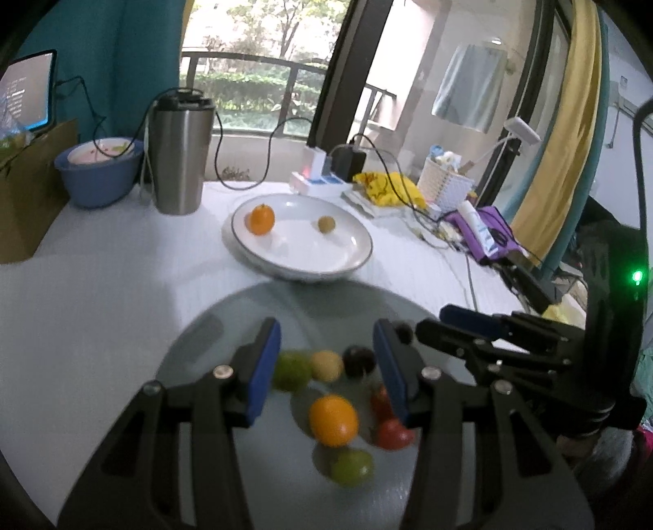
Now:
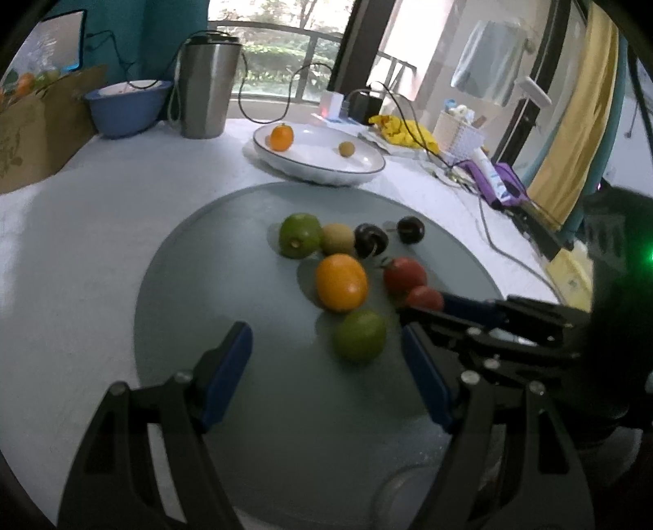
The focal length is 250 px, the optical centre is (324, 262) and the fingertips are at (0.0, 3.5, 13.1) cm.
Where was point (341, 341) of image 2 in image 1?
[336, 474]
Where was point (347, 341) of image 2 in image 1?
[341, 476]
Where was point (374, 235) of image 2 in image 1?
[363, 357]
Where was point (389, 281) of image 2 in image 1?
[376, 405]
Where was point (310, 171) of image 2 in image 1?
[294, 275]
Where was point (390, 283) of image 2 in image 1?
[377, 406]
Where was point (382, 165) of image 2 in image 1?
[369, 250]
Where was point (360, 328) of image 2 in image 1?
[352, 464]
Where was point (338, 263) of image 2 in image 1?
[330, 406]
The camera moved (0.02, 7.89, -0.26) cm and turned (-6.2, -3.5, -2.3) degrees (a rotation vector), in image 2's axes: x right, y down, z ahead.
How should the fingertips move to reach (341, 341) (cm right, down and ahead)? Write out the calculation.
In image 1: (336, 474)
Lens distortion: too large to triangulate
Depth by eye: about 12.6 cm
Right of the camera = (x - centre x) * depth / focal length = (341 - 324) * 12.6 / 250 = 0.9 cm
Down from the camera = (y - centre y) * depth / focal length = (341 - 262) * 12.6 / 250 = 4.0 cm
Offset = (right, down, depth) - fingertips = (0.9, 4.0, 12.6) - (0.0, 3.5, 13.1) = (0.9, 0.5, -0.5) cm
Between the fingers? yes
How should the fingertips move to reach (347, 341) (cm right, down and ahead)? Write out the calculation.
In image 1: (341, 476)
Lens distortion: too large to triangulate
Depth by eye: about 12.4 cm
Right of the camera = (x - centre x) * depth / focal length = (347 - 324) * 12.4 / 250 = 1.1 cm
Down from the camera = (y - centre y) * depth / focal length = (341 - 262) * 12.4 / 250 = 3.9 cm
Offset = (right, down, depth) - fingertips = (1.1, 3.9, 12.4) - (0.0, 3.5, 13.1) = (1.1, 0.4, -0.7) cm
Between the fingers? yes
